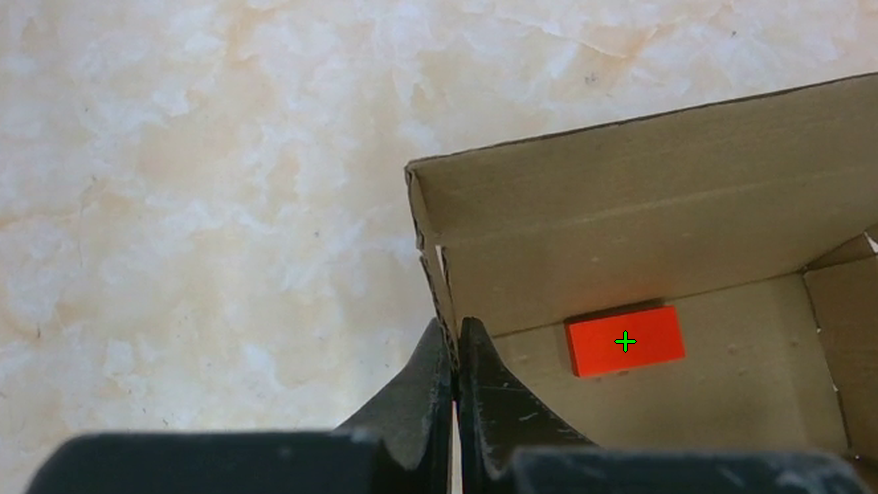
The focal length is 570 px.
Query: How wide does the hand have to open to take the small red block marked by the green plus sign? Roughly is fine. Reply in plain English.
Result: Roughly 26 mm.
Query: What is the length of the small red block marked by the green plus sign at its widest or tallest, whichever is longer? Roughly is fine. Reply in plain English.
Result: Roughly 52 mm at its longest.
